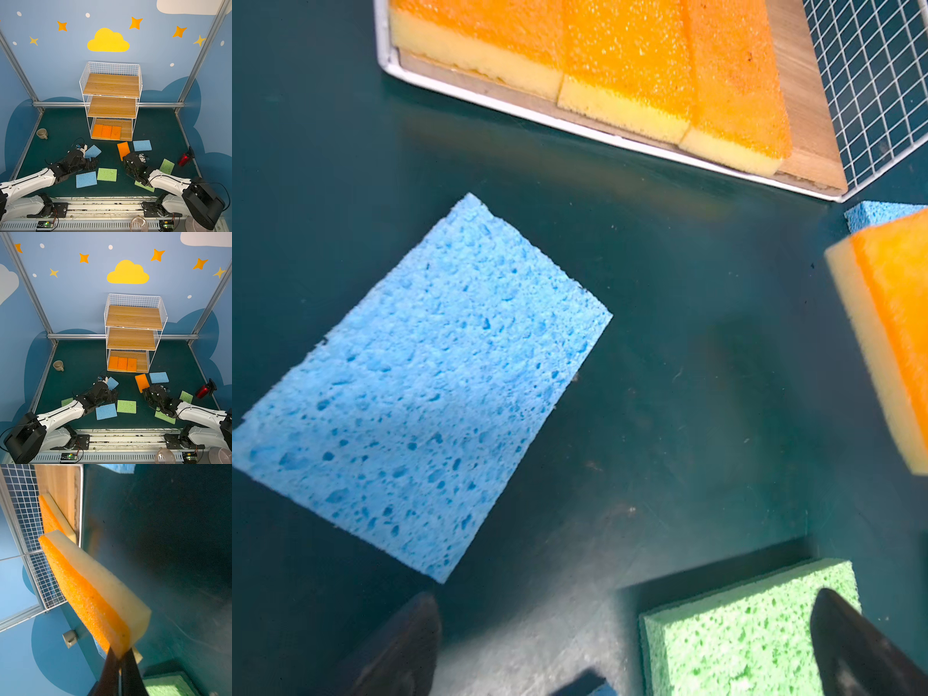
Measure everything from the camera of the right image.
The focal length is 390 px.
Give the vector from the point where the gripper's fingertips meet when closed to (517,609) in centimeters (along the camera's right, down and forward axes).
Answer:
(-3.3, 3.3, 5.6)

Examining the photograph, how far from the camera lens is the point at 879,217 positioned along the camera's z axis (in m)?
0.281

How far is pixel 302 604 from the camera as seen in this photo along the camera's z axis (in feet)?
0.415

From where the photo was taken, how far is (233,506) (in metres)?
0.130

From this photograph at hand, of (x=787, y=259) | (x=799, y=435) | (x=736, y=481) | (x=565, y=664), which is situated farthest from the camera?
(x=787, y=259)

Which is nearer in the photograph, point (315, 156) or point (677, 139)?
point (315, 156)

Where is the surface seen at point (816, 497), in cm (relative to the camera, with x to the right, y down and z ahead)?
(13.8, 8.1, 20.6)

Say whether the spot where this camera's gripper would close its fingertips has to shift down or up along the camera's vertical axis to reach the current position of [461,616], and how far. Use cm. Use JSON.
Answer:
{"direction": "down", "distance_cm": 3.0}

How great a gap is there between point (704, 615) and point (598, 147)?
220 millimetres

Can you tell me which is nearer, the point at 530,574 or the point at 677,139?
the point at 530,574

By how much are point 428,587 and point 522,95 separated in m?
0.200

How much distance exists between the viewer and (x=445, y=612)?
0.137 metres

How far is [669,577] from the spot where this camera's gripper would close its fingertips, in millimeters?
92

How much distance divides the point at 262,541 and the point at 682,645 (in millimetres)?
148

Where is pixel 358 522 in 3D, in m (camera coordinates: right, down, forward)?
(-0.068, 0.051, 0.126)

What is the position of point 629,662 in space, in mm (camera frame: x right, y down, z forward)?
(21, 122, 150)

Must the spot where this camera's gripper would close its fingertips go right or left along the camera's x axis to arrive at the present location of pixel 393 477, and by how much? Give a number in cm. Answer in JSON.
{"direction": "left", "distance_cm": 7.0}

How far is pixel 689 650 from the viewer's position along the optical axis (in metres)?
0.139

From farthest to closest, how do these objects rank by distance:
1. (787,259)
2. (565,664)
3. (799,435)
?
(787,259) → (799,435) → (565,664)

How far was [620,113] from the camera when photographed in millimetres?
206

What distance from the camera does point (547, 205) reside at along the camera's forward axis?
20.1 cm

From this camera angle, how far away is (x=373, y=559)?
0.136 metres

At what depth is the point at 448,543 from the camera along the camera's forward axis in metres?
0.131

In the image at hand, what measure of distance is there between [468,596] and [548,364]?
85 mm

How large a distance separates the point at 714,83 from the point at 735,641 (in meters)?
0.257

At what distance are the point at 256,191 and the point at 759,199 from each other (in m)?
0.258

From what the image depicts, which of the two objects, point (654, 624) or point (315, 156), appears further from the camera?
point (315, 156)
